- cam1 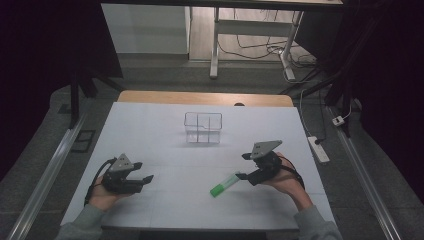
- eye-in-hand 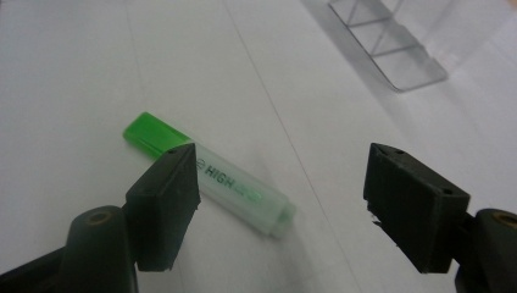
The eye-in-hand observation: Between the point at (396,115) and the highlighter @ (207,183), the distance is 15 centimeters.
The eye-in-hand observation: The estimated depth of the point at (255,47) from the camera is 23 centimeters.
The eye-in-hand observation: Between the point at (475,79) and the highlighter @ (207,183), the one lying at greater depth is the point at (475,79).
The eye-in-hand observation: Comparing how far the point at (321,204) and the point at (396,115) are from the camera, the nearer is the point at (321,204).
